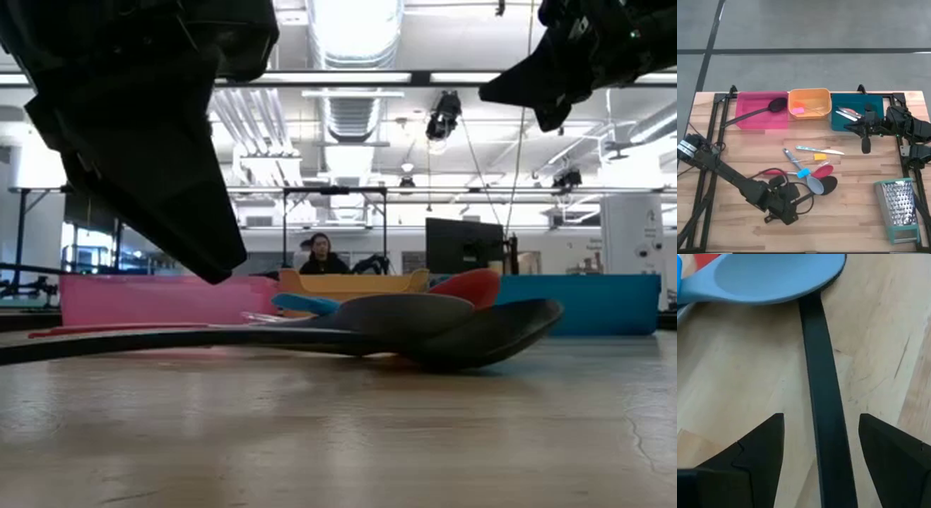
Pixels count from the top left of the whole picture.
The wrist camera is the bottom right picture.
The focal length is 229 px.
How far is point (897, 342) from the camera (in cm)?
17.5
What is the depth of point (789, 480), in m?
0.15
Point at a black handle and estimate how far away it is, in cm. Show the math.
Position in the image: (820, 375)
Endpoints: (811, 402), (840, 399)
Apparent size = sqrt((840 - 811)^2 + (402 - 399)^2) = 29 px
Actual size: about 1.8 cm
Distance = focal length * actual size / apparent size = 229 * 1.8 / 29 = 14.2 cm
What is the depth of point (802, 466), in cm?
14.9
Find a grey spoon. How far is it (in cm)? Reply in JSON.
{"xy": [759, 278], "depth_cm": 14.6}
